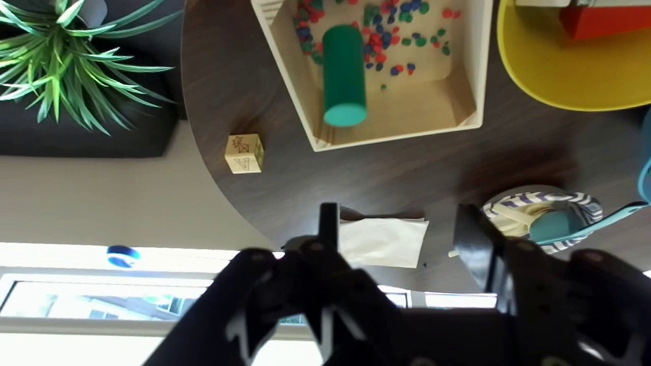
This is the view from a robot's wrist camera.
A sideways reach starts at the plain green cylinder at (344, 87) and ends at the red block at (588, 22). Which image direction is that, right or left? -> right
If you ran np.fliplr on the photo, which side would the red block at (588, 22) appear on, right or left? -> left
